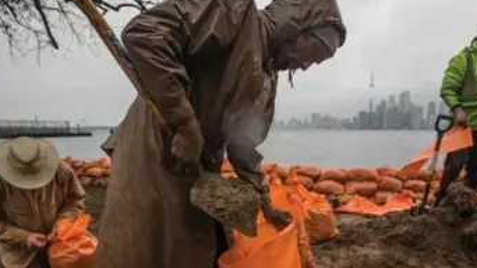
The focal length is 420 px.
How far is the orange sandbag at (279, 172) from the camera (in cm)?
538.3
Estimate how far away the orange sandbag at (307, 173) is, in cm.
601.8
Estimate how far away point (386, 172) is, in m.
5.953
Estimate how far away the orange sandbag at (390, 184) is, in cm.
576.2
